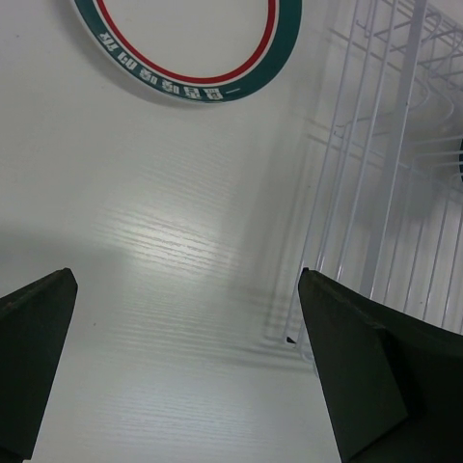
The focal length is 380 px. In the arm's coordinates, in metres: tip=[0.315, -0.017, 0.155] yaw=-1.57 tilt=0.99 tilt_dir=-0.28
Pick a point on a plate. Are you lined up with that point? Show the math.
Plate: at (197, 50)
Where the gripper would land if lowered vertically: (117, 267)
Gap right in the picture ≈ 0.061 m
Gap up in the picture ≈ 0.174 m
Picture right, in the arm's axes = (cos(yaw), sin(yaw)) = (cos(-1.57), sin(-1.57)) = (0.001, -1.000)
Picture up, in the arm's axes = (-sin(yaw), cos(yaw)) = (1.000, 0.001)
Move = gap right × picture right + gap up × picture up = 0.061 × (0.001, -1.000) + 0.174 × (1.000, 0.001) = (0.174, -0.061) m
Goal = tip + move = (0.315, -0.017) + (0.174, -0.061) = (0.489, -0.078) m
Distance to move = √(0.174² + (-0.061)²) = 0.184 m
Lined up (within 0.02 m)? 0.184 ≥ 0.02, so no
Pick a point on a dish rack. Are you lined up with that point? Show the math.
Dish rack: at (398, 231)
Where the gripper would land if lowered vertically: (117, 267)
Gap right in the picture ≈ 0.294 m
Gap up in the picture ≈ 0.031 m
Picture right, in the arm's axes = (cos(yaw), sin(yaw)) = (cos(-1.57), sin(-1.57)) = (0.001, -1.000)
Picture up, in the arm's axes = (-sin(yaw), cos(yaw)) = (1.000, 0.001)
Move = gap right × picture right + gap up × picture up = 0.294 × (0.001, -1.000) + 0.031 × (1.000, 0.001) = (0.031, -0.294) m
Goal = tip + move = (0.315, -0.017) + (0.031, -0.294) = (0.346, -0.311) m
Distance to move = √(0.031² + (-0.294)²) = 0.296 m
Lined up (within 0.02 m)? 0.296 ≥ 0.02, so no
